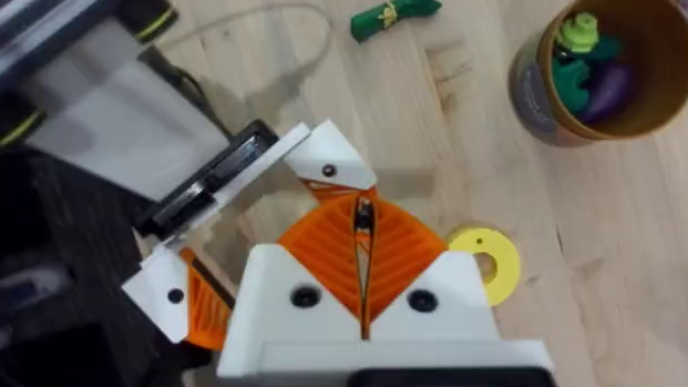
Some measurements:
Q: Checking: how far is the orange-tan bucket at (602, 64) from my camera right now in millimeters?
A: around 416 millimetres
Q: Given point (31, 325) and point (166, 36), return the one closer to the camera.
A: point (166, 36)
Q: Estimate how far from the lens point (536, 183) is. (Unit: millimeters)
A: around 459 millimetres
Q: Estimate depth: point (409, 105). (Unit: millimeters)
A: around 444 millimetres
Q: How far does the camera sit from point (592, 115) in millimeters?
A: around 418 millimetres
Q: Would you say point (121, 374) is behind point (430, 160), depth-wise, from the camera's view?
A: yes
